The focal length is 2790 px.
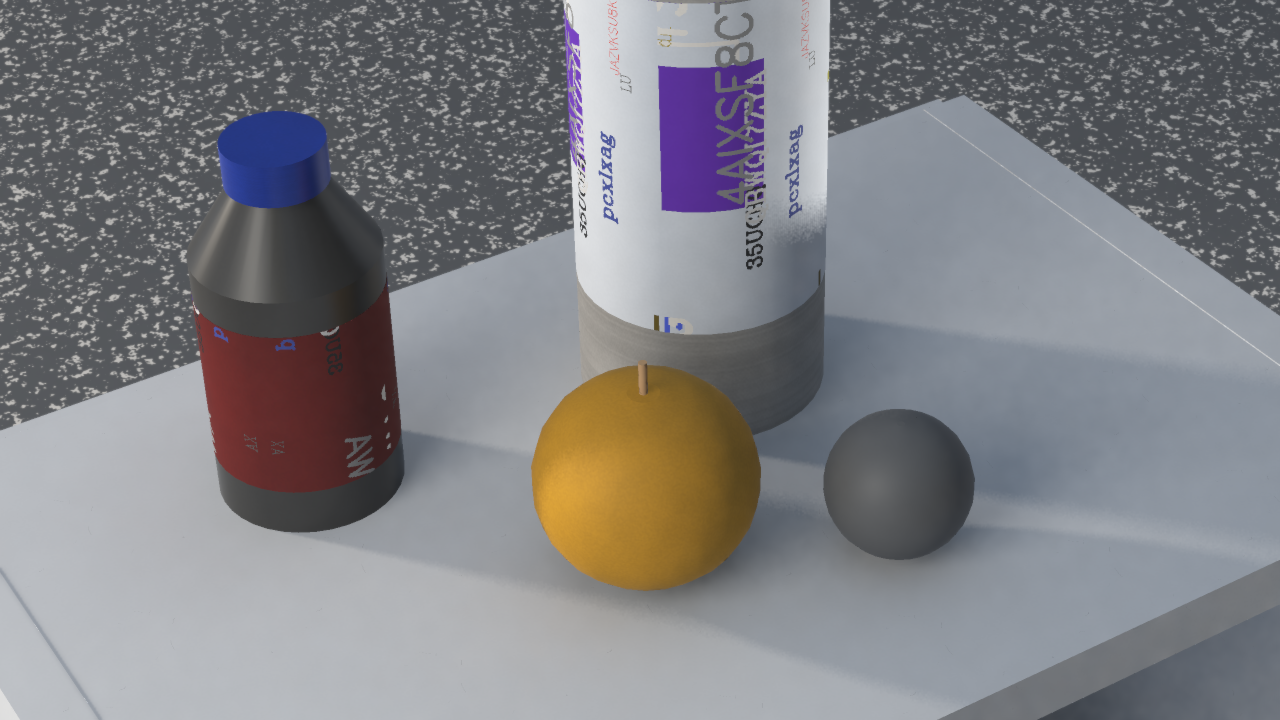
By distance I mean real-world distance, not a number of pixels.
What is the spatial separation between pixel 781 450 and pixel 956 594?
0.082 metres

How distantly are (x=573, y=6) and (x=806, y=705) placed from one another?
0.672ft

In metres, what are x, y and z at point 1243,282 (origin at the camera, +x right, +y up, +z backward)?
(0.431, 0.055, -1.991)

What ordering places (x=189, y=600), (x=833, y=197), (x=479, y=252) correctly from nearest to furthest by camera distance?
1. (x=189, y=600)
2. (x=833, y=197)
3. (x=479, y=252)

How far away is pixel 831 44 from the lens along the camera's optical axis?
7.489 ft

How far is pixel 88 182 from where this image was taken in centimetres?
213.9

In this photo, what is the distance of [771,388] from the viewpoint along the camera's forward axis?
0.839m

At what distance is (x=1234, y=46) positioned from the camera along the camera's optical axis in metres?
2.264

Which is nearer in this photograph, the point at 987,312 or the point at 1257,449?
the point at 1257,449

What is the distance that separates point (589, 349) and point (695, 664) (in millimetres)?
127

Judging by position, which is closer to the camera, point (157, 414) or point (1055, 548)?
point (1055, 548)

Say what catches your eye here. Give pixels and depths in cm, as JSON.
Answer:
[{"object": "ball", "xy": [898, 484], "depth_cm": 76.9}]

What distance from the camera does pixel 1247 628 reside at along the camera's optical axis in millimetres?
929

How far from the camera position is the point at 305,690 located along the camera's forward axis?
75.8cm

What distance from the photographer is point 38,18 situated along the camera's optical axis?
2352 millimetres

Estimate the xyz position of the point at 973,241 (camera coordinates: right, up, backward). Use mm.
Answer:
(111, 39, -928)

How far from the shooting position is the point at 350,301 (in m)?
0.775

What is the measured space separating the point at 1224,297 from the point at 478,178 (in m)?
1.276
